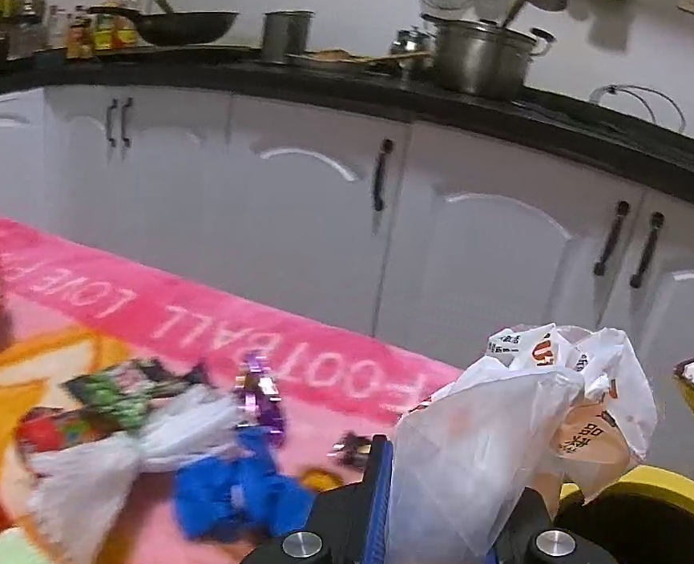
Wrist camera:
The depth of the surface at (481, 449) is 8.9 centimetres.
The scene depth at the white twisted bag at pixel (127, 466) is 21.7 centimetres.
The difference in camera distance, the black counter at pixel (663, 128) minus the purple foil scrap at pixel (261, 400), is 64.4 centimetres.
Comparing the green printed wrapper at pixel (127, 386) with the steel pot at pixel (486, 55), the nearer to the camera is the green printed wrapper.
The surface at (53, 28) has a depth from the camera of 153.2 centimetres.
